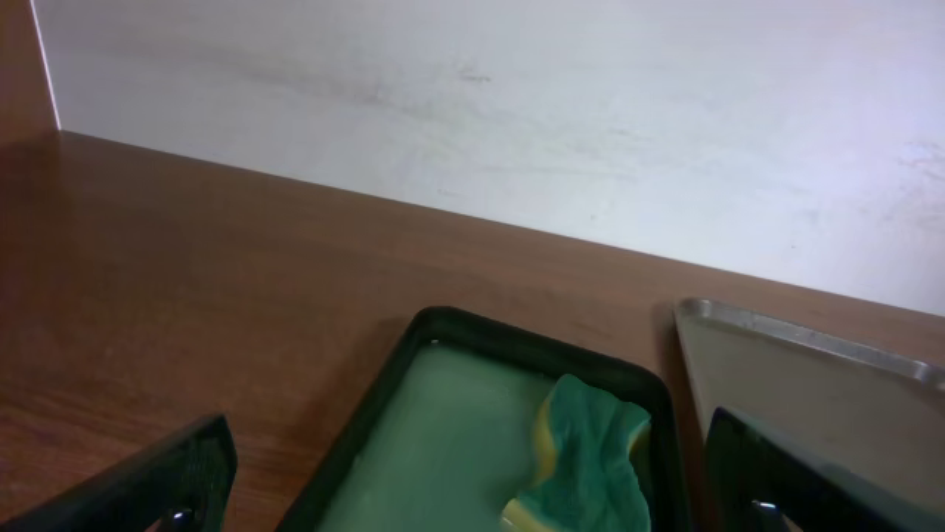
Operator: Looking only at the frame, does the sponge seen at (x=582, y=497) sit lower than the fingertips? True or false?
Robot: True.
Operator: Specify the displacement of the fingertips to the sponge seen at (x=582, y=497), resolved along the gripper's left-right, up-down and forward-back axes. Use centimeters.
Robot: right by 6.0, down by 15.5, forward by 10.8
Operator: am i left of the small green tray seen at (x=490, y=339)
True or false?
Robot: True.
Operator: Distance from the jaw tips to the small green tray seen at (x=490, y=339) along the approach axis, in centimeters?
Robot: 23.0
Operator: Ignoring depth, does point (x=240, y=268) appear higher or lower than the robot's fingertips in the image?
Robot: Higher.
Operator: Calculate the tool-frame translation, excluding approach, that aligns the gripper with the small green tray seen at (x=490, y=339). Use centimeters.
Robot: right by 1.3, down by 13.5
